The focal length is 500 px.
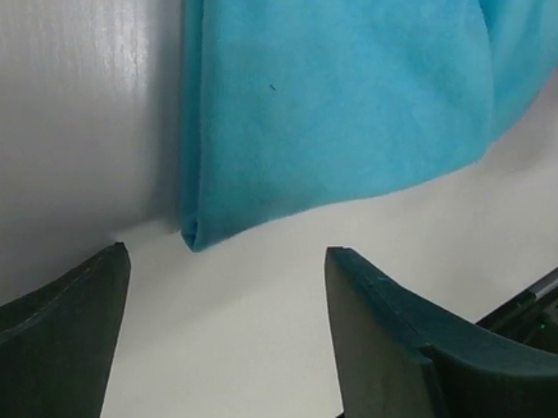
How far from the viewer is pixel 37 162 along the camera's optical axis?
4.66 inches

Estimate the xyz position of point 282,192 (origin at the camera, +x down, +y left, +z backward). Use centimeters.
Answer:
(-0.5, -0.1, -16.0)

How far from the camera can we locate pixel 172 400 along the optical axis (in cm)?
20.1

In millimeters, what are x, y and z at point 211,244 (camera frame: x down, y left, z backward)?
(11, 21, -153)

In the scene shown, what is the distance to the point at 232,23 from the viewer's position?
0.124 m

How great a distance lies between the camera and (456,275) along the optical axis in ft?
1.078

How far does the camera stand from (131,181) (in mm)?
138

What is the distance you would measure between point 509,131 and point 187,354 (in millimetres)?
205

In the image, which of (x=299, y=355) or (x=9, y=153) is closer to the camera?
(x=9, y=153)

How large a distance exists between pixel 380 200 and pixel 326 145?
0.242ft

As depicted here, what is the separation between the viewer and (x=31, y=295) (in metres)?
0.100

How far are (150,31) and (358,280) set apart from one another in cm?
7.8

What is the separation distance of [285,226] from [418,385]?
0.120 m

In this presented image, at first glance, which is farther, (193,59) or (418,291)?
(418,291)

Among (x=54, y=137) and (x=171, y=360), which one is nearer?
(x=54, y=137)

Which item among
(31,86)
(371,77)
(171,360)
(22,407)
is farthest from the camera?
(171,360)

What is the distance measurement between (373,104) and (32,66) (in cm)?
10.6

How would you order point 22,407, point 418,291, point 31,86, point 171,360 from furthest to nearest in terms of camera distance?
point 418,291 > point 171,360 > point 31,86 > point 22,407

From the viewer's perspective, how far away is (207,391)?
8.40 inches

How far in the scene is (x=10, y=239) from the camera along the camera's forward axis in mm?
123

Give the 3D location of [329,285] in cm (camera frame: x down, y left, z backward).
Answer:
(2.2, -1.4, -14.7)

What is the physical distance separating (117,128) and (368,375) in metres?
0.085

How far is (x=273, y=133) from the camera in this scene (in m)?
0.145
